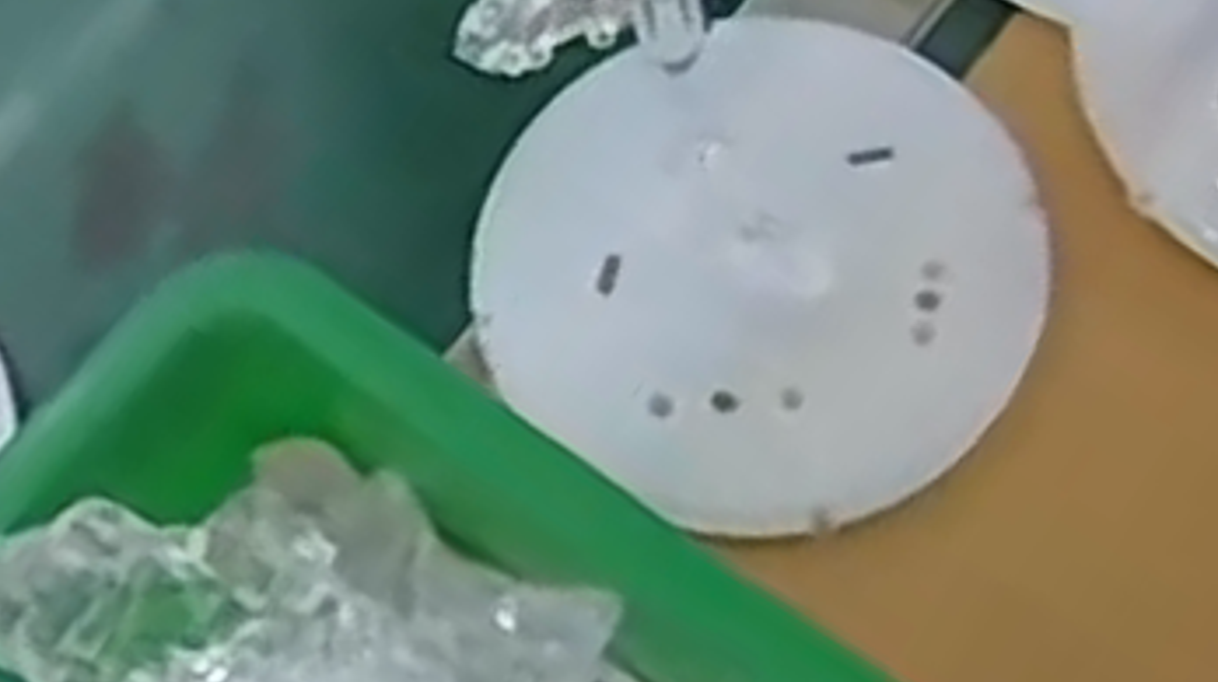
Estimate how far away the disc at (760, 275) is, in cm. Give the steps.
Endpoints: (469, 275), (1051, 275)
True size ≈ 13.5 cm
Size in the image = 1051 - 469 = 582 px
Focal length ≈ 2100 px
Depth = focal length * true size / size in the image = 2100 * 13.5 / 582 = 48.7 cm
